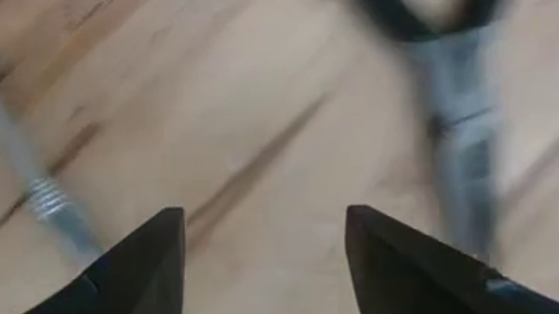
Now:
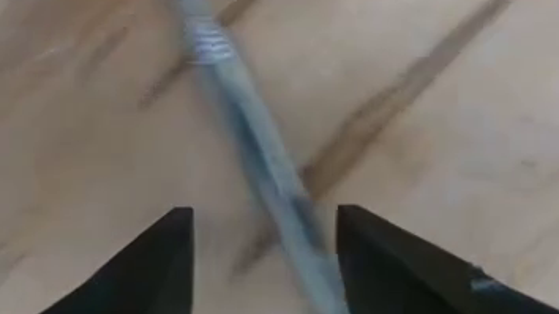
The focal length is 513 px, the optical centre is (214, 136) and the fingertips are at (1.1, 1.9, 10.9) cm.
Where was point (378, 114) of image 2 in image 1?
[202, 221]
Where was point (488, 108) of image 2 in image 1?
[297, 208]
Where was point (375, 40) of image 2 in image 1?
[195, 161]
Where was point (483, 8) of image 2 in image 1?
[283, 133]
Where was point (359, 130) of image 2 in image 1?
[188, 235]
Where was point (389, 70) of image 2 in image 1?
[210, 183]
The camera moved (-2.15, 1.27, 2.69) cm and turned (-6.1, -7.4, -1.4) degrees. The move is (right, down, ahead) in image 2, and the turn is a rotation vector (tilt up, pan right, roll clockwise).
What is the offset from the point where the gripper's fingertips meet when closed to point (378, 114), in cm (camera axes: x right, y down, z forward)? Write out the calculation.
In image 1: (202, 221)
Lens distortion: small
With the camera's turn undone = (202, 221) rotated by (6.1, 7.4, 1.4) degrees = (267, 166)
Parallax in x = 267 - 378 = -111 px
Pixels from centre = 267 - 214 = 53 px
Depth = (focal length × move right - pixels from centre × move ahead) / parallax = (513 × (-2.15) - 53 × 2.69) / (-111) = (-1102.95 - 142.57) / (-111) = -1245.52 / (-111) = 11.2 cm
Right of the camera = (x - centre x) × depth / focal length = (378 - 214) × 11.2 / 513 = 3.6 cm
Down from the camera = (y - centre y) × depth / focal length = (114 - 136) × 11.2 / 513 = -0.5 cm
Offset = (right, down, depth) - fingertips = (3.6, -0.5, 11.2) - (1.1, 1.9, 10.9) = (2.5, -2.4, 0.3) cm
If I closed now, would that point be between the fingertips? no
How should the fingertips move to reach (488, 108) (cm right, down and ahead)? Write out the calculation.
In image 1: (297, 208)
Lens distortion: small
With the camera's turn undone = (297, 208) rotated by (6.1, 7.4, 1.4) degrees = (365, 157)
Parallax in x = 365 - 488 = -123 px
Pixels from centre = 365 - 214 = 151 px
Depth = (focal length × move right - pixels from centre × move ahead) / parallax = (513 × (-2.15) - 151 × 2.69) / (-123) = (-1102.95 - 406.19) / (-123) = -1509.14 / (-123) = 12.3 cm
Right of the camera = (x - centre x) × depth / focal length = (488 - 214) × 12.3 / 513 = 6.6 cm
Down from the camera = (y - centre y) × depth / focal length = (108 - 136) × 12.3 / 513 = -0.7 cm
Offset = (right, down, depth) - fingertips = (6.6, -0.7, 12.3) - (1.1, 1.9, 10.9) = (5.5, -2.6, 1.4) cm
If I closed now, would that point be between the fingertips? no
